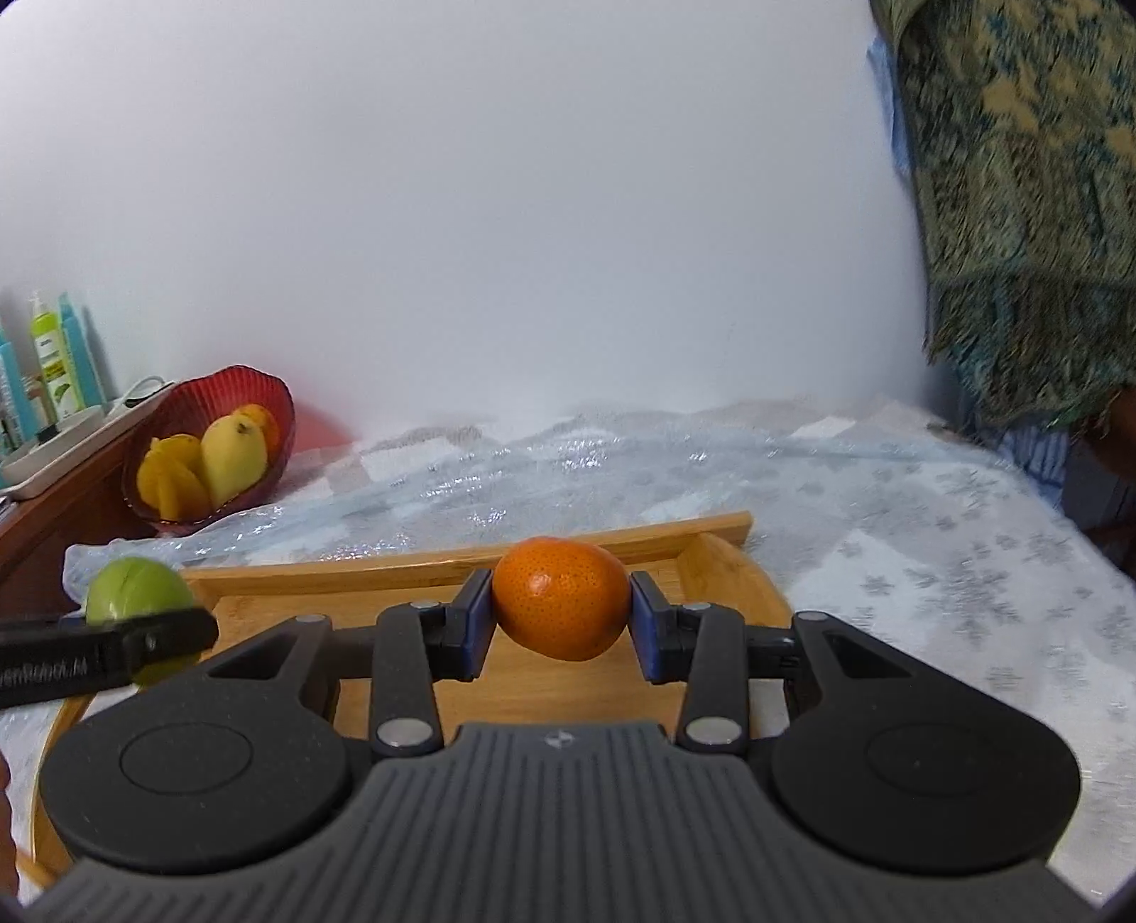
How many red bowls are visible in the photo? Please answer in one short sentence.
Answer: There is one red bowl visible.
Quick check: width of the small orange at (560, 598) in cm?
Answer: 3.4 cm.
Between the small orange at (560, 598) and the glittery pale cloth at (887, 539), what's closest to the camera?
Answer: The small orange.
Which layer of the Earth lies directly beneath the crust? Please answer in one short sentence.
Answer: The mantle lies directly beneath the Earth's crust.
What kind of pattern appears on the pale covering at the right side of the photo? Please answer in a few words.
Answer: Grey snowflake-like shapes
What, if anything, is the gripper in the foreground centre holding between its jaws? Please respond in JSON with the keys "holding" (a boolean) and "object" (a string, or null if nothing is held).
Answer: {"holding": true, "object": "orange citrus fruit"}
